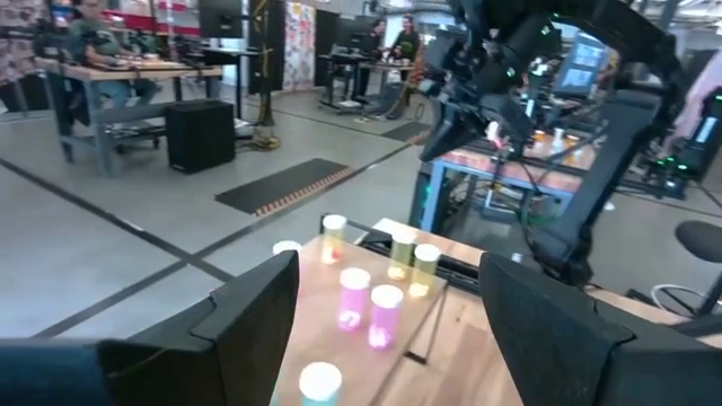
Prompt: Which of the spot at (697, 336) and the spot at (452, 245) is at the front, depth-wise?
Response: spot at (697, 336)

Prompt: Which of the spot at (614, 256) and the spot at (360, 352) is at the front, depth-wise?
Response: spot at (360, 352)

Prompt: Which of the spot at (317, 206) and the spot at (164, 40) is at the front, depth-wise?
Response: spot at (317, 206)

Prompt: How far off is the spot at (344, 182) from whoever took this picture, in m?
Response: 3.42

